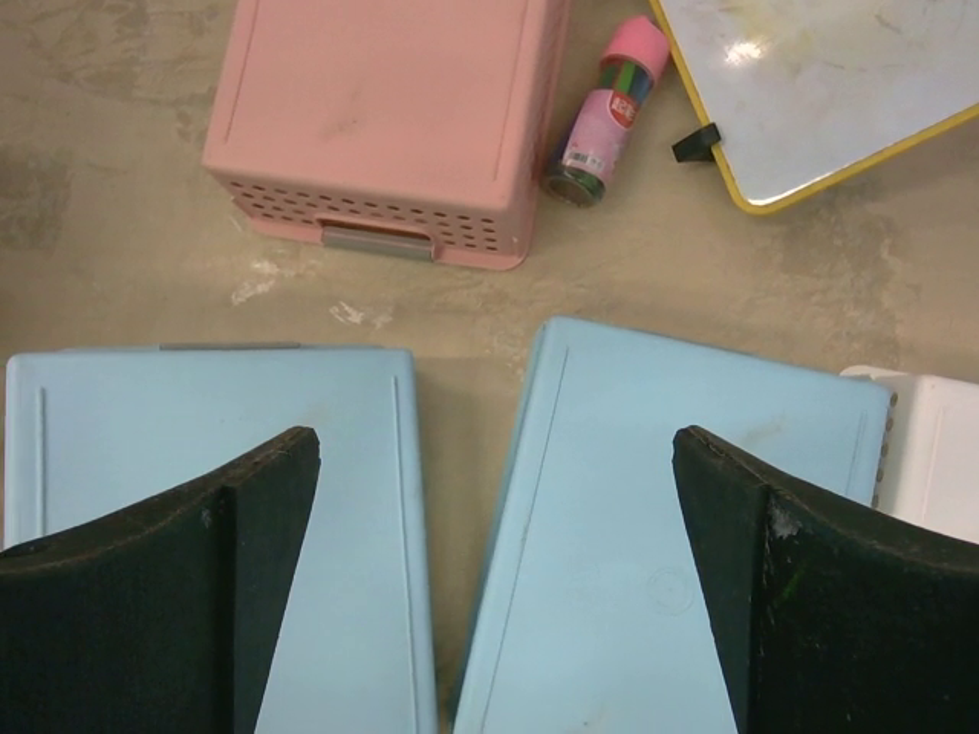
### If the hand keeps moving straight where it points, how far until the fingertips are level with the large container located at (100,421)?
The large container located at (100,421): 8.8 cm.

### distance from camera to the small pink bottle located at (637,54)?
39.4 cm from the camera.

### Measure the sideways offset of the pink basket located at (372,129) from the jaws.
Maybe 7.4 cm left.

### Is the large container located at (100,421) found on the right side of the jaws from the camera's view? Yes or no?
no

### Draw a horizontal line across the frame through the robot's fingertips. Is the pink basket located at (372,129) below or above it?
In the frame, the pink basket located at (372,129) is above the robot's fingertips.

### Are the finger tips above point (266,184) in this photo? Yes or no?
No.

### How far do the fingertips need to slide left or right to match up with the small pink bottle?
For the small pink bottle: 9.3 cm right.

